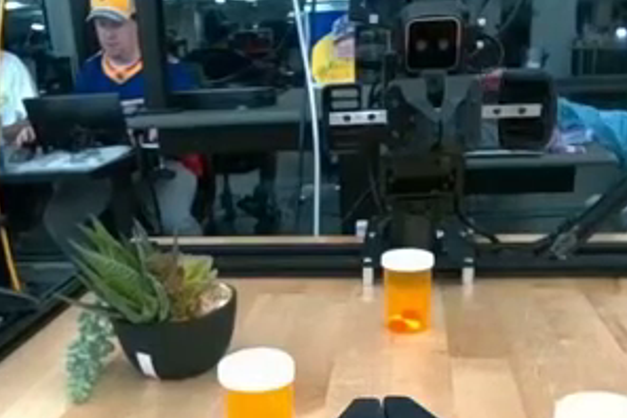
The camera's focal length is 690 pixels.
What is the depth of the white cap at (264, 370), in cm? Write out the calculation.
Physical span ≈ 4.5 cm
Edges: (218, 370), (294, 370)
Span in the image = 294 − 218 = 76 px
Distance = focal length × physical span ÷ span in the image = 690 × 4.5 ÷ 76 = 40.9 cm
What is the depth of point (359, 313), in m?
0.656
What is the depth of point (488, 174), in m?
1.047
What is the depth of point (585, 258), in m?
0.723
